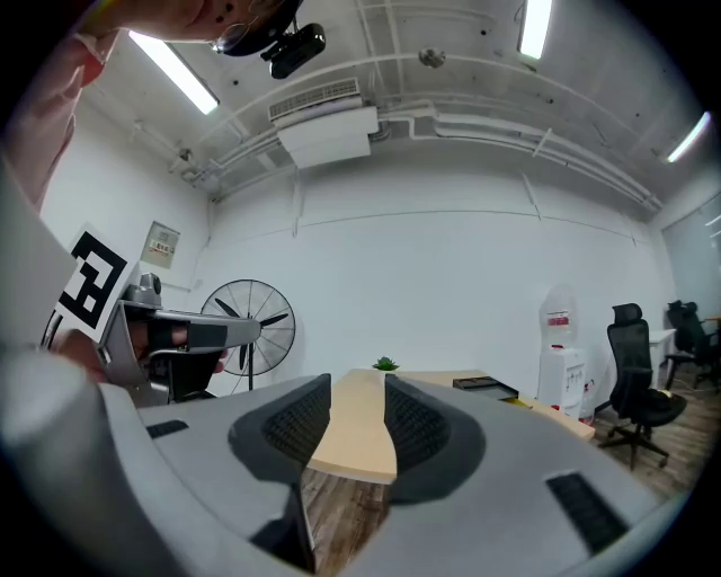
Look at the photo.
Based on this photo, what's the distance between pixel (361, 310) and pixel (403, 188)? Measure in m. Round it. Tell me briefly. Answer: Roughly 1.3 metres.
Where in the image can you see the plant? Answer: (385, 364)
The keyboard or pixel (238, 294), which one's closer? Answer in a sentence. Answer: I can't answer that: there isn't a keyboard in the photo.
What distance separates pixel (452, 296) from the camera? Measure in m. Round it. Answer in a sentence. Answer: Its depth is about 1.2 metres.
